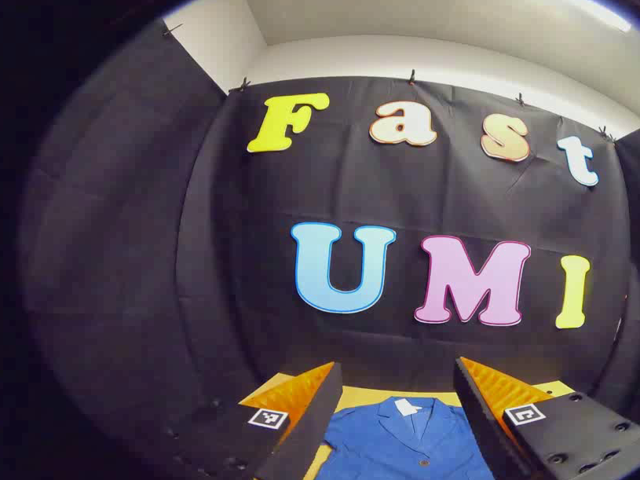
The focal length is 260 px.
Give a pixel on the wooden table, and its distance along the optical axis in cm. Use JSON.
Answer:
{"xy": [361, 396], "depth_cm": 71.3}

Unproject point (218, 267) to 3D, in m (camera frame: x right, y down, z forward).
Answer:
(-0.418, 0.115, 0.959)

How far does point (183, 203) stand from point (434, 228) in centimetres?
97.6

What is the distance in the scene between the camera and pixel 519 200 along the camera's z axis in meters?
0.626

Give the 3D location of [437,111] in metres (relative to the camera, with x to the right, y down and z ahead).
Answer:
(0.397, -0.568, 0.765)

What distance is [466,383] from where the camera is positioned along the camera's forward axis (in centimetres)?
9.0

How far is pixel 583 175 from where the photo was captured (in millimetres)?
526

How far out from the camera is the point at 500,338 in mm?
596

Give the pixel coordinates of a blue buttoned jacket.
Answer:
[404, 459]

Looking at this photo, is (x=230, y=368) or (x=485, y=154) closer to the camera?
(x=485, y=154)

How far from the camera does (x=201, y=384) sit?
843 mm

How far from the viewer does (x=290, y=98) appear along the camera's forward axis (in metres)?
0.965

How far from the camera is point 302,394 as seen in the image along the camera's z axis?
100 mm

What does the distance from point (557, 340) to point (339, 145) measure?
3.780 feet

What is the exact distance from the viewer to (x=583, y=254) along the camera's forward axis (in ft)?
1.711

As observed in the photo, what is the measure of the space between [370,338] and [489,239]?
53.8 centimetres

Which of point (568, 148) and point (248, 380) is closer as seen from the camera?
point (568, 148)

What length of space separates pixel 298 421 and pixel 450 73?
1.327 meters
